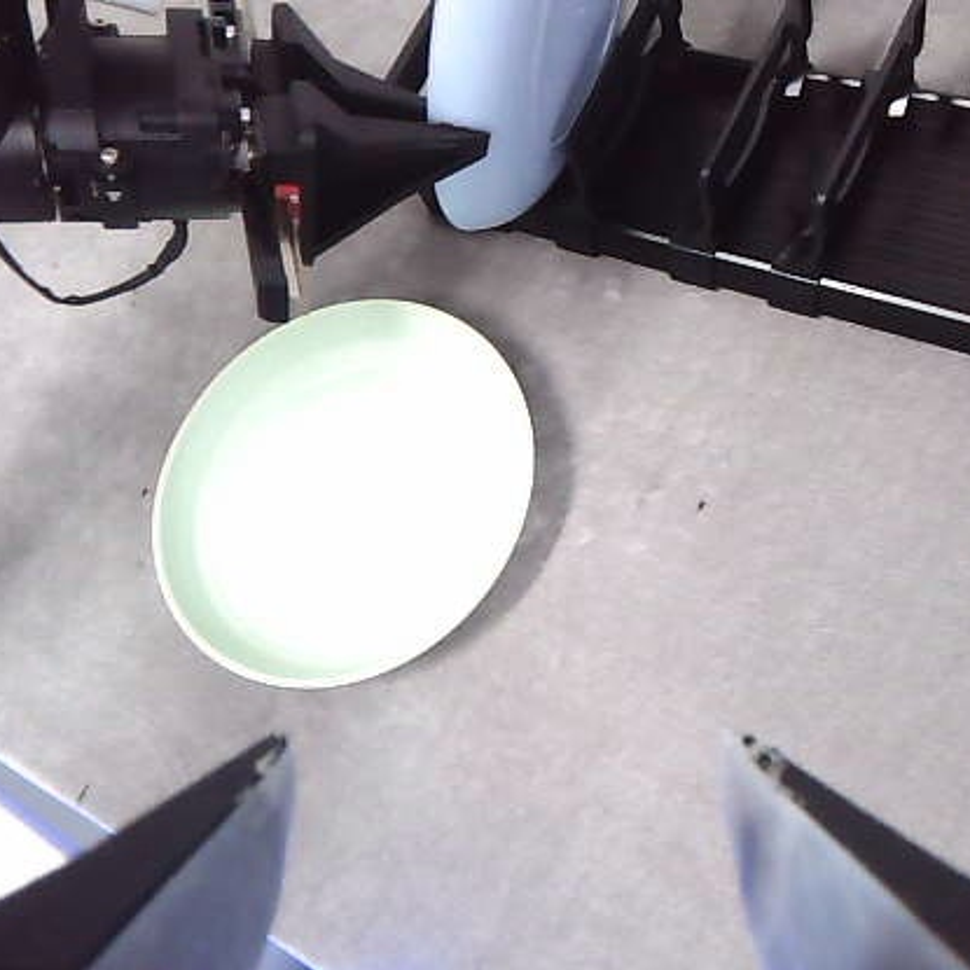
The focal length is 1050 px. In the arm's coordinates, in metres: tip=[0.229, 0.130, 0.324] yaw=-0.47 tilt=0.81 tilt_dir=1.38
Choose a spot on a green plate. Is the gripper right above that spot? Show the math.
Green plate: pixel (351, 468)
Going straight down, the gripper lands at: (748, 926)
Offset right in the picture ≈ -0.179 m
Offset up in the picture ≈ 0.220 m
Picture right, in the arm's axes = (cos(yaw), sin(yaw)) = (cos(-0.47), sin(-0.47)) = (0.892, -0.453)
Picture up, in the arm's axes = (-sin(yaw), cos(yaw)) = (0.453, 0.892)
Move = offset right × picture right + offset up × picture up = -0.179 × (0.892, -0.453) + 0.220 × (0.453, 0.892) = (-0.060, 0.277) m
Goal = tip + move = (0.229, 0.130) + (-0.060, 0.277) = (0.169, 0.407) m
Length of the move = √((-0.060)² + 0.277²) = 0.283 m
Lined up (within 0.02 m)? 0.283 ≥ 0.02, so no
